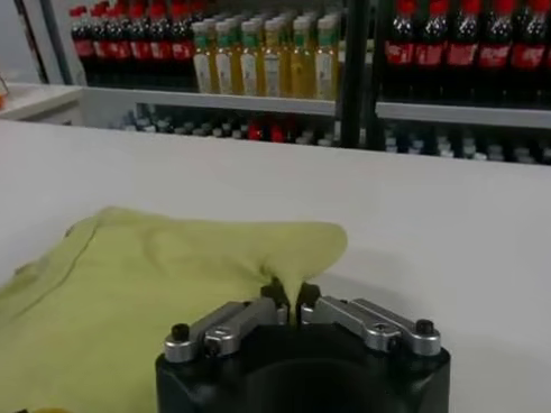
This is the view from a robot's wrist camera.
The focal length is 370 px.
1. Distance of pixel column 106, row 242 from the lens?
I'd estimate 326mm.
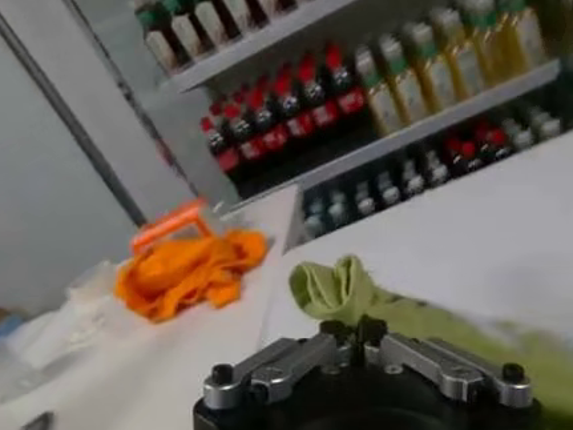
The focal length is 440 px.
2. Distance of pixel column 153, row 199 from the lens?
I'd estimate 1762mm.
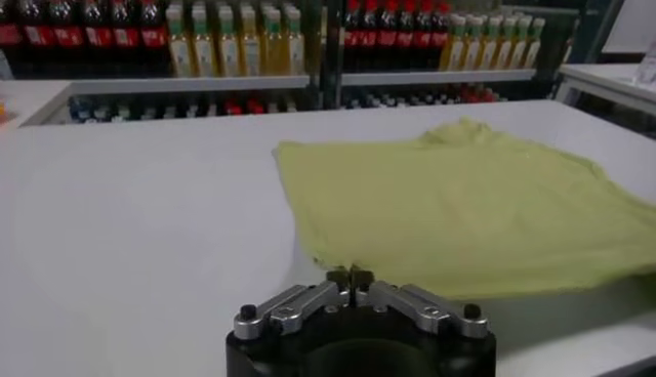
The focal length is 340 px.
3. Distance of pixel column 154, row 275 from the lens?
I'd estimate 331mm.
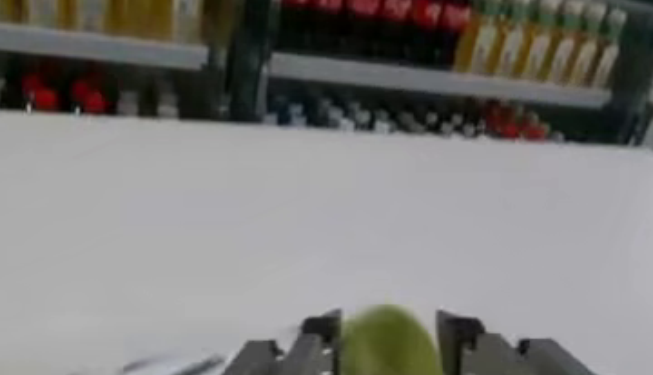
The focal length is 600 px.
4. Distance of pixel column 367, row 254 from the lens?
I'd estimate 438mm.
